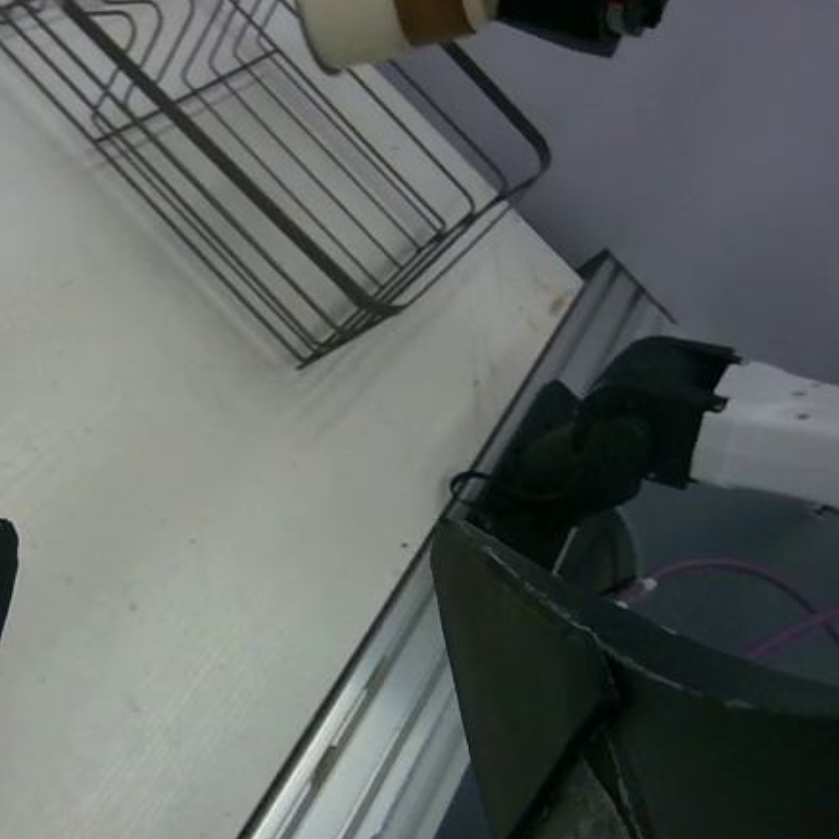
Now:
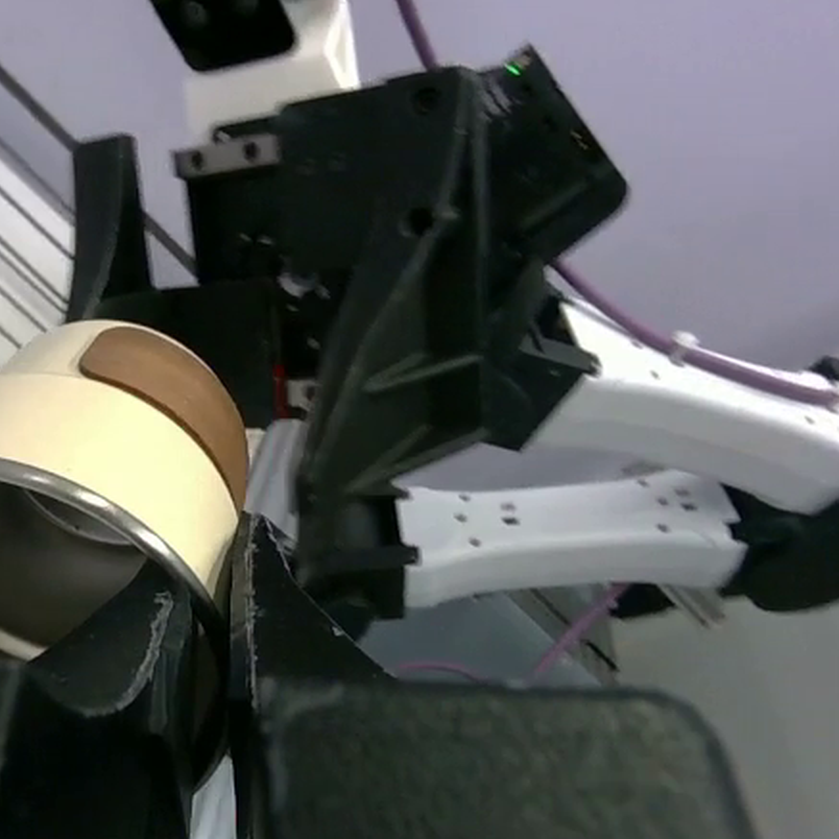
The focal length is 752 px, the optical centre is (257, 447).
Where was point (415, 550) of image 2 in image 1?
[724, 401]
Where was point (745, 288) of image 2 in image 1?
out of view
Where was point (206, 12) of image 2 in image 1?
out of view
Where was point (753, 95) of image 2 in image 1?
out of view
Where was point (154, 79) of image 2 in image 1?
out of view
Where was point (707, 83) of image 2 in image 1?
out of view
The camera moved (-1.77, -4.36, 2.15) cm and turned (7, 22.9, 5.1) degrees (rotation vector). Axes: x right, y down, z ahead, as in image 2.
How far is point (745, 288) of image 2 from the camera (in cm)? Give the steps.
Match in image 1: out of view, so can't triangulate
Depth ≈ 62.9 cm
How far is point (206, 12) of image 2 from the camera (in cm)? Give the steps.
Match in image 1: out of view, so can't triangulate
Depth ≈ 22.3 cm
